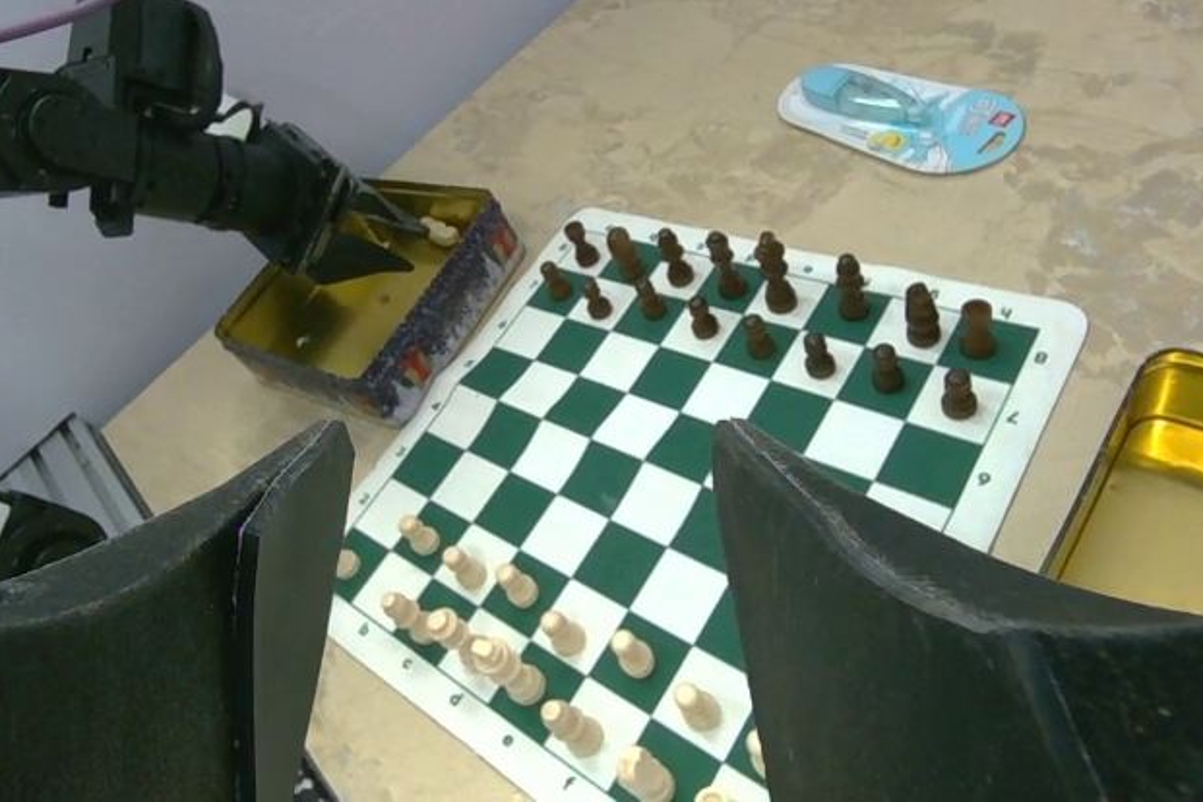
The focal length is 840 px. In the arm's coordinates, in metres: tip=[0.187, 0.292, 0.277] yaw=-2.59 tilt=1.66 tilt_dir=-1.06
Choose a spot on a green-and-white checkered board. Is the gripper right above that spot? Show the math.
Green-and-white checkered board: at (549, 462)
Going straight down, the gripper lands: below the image
Gap right in the image ≈ -0.099 m
Gap up in the image ≈ 0.200 m
Image right, in the arm's axes = (cos(yaw), sin(yaw)) = (cos(-2.59), sin(-2.59)) = (-0.852, -0.524)
Image up, in the arm's axes = (-sin(yaw), cos(yaw)) = (0.524, -0.852)
Move = gap right × image right + gap up × image up = -0.099 × (-0.852, -0.524) + 0.200 × (0.524, -0.852) = (0.189, -0.119) m
New position = tip + move = (0.187, 0.292) + (0.189, -0.119) = (0.376, 0.173) m
Length of the move = √(0.189² + (-0.119)²) = 0.223 m
Lined up (within 0.02 m)? 0.223 ≥ 0.02, so no
